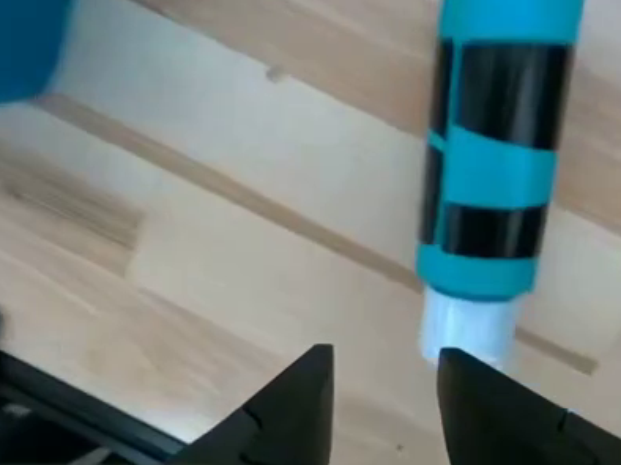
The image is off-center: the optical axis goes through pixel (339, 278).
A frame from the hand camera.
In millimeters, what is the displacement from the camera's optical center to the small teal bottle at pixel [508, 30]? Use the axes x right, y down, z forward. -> (37, -55, 112)
